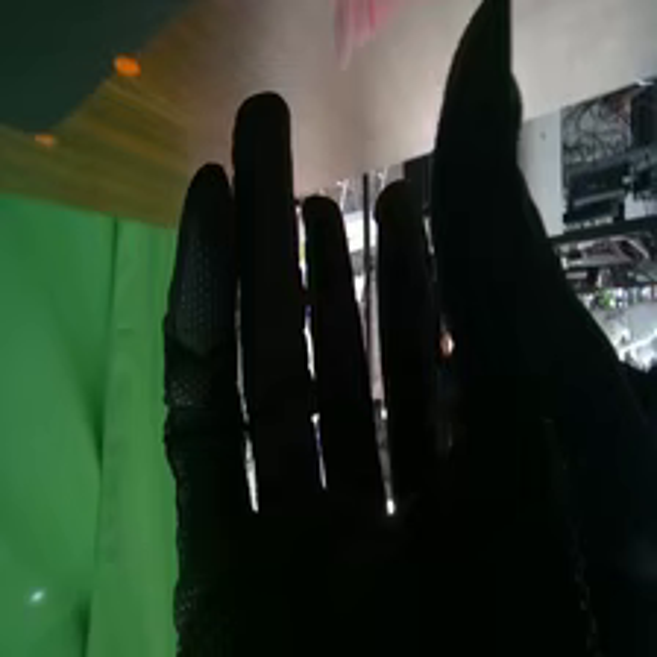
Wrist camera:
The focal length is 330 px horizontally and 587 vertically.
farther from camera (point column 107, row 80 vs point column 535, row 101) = Point column 535, row 101
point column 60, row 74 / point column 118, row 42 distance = 4.9 centimetres
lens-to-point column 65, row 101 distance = 22.3 centimetres
